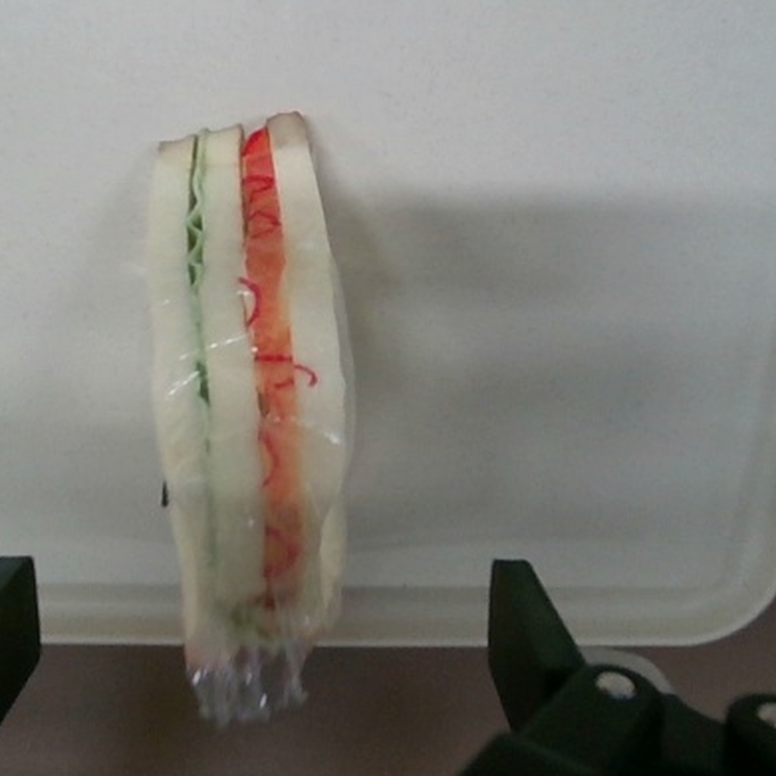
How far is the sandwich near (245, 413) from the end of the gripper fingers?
1.6 in
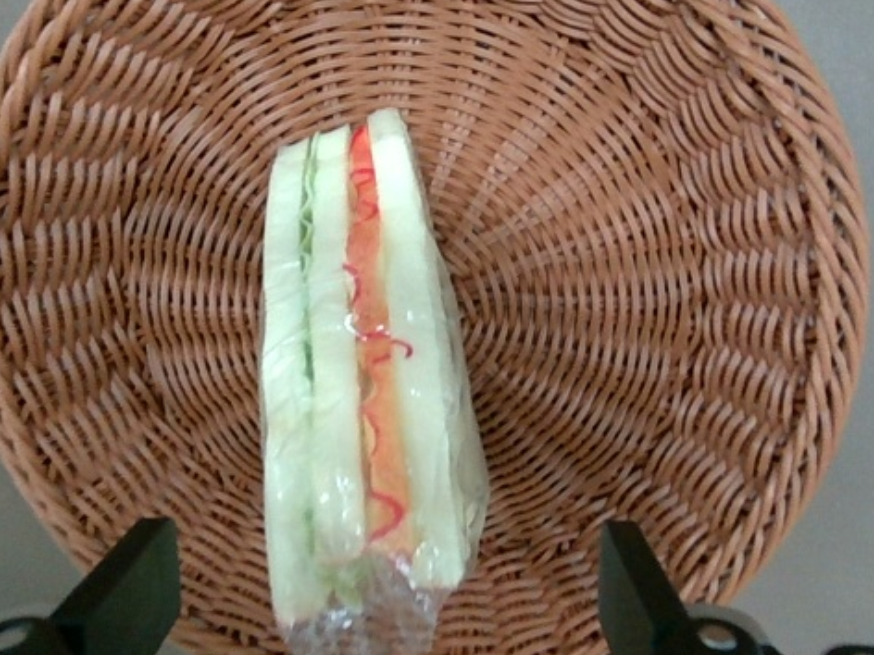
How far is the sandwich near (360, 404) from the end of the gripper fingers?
1.4 in
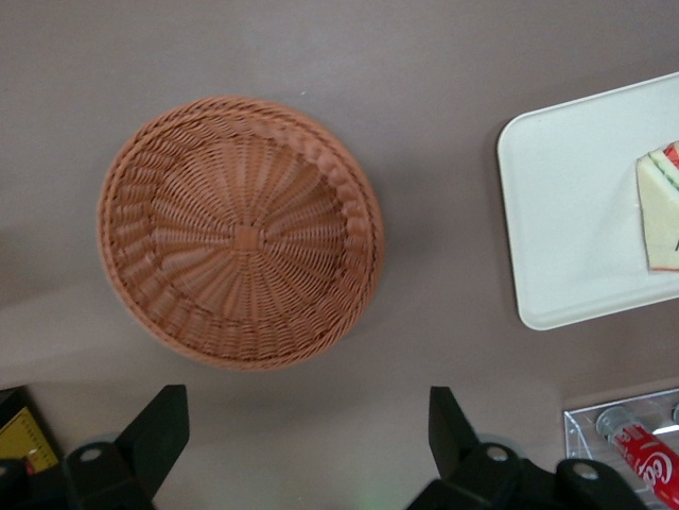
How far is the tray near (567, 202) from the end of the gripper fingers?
16.9 in
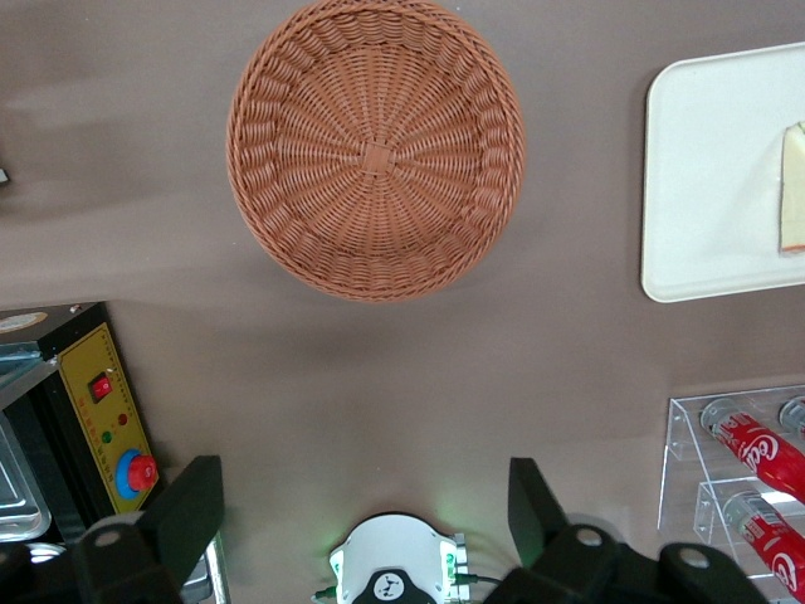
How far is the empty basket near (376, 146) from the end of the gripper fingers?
16.4 in
